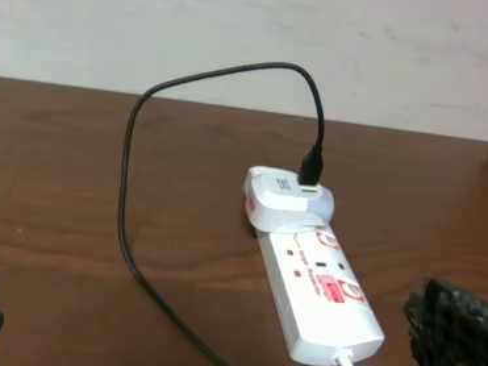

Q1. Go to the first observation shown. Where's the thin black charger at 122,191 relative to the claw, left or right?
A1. Left

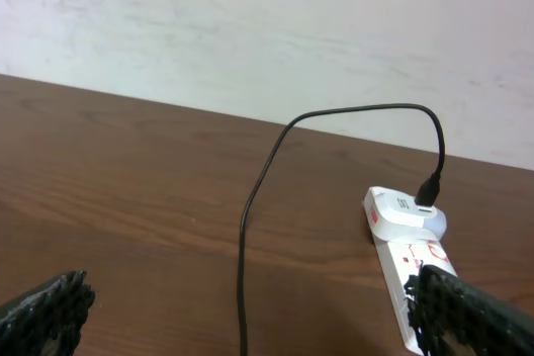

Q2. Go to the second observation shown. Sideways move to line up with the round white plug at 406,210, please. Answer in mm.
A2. 157 mm to the right

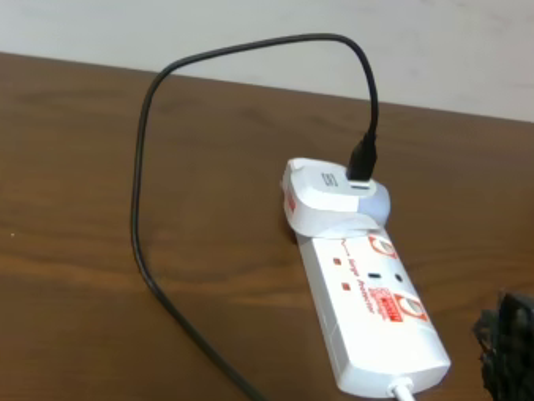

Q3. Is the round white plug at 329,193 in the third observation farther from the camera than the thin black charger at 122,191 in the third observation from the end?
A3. No

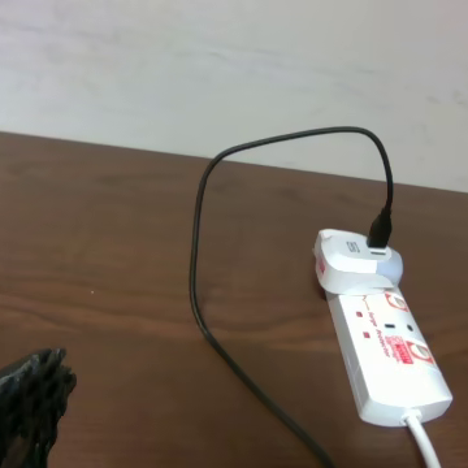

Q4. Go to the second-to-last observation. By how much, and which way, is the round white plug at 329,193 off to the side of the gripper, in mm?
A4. 69 mm to the right

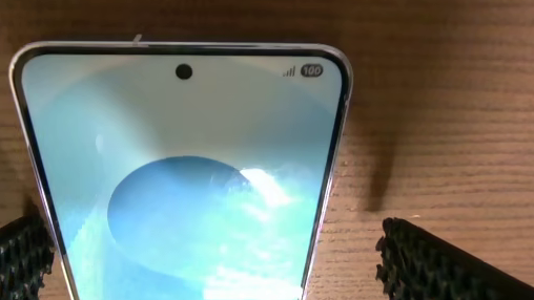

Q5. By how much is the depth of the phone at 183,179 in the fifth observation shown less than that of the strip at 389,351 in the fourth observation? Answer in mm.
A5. 216 mm

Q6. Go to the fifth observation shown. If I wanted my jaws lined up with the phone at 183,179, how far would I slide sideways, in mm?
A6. 7 mm to the left

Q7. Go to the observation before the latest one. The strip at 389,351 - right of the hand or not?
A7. Yes

